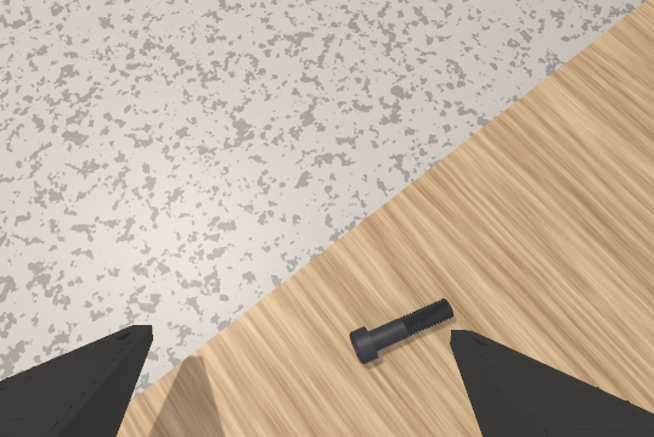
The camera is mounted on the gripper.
The three-part move needed to put the fingertips on pixel (263, 130) is 14 mm to the left, 40 mm up and 61 mm forward.
The gap between the jaw tips and the bolt is about 33 mm.
Measured left/right from the fingertips, pixel (299, 141) sits 1 mm to the left.
The along-axis distance from the fingertips to pixel (299, 141) works out to 59 mm.
